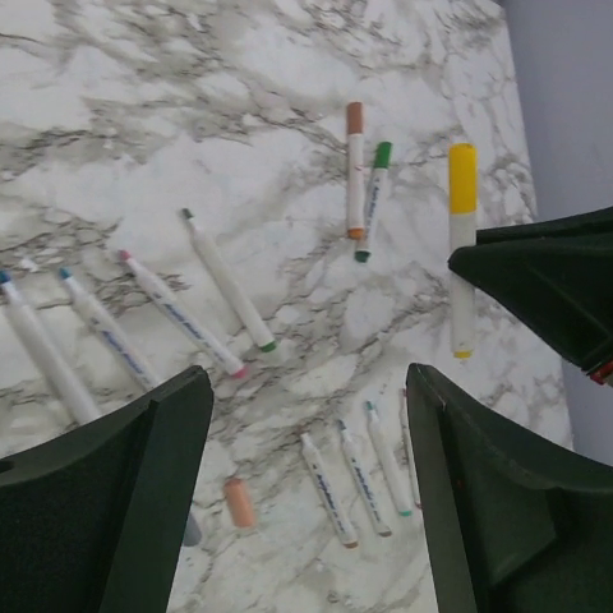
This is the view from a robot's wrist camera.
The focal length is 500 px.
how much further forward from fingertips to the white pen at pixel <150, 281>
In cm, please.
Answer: 12.6 centimeters.
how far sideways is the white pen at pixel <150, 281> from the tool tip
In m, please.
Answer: Left: 0.100 meters.
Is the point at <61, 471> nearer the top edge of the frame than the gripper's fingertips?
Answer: No.
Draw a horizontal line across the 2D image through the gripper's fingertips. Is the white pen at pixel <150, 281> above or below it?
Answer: Above.
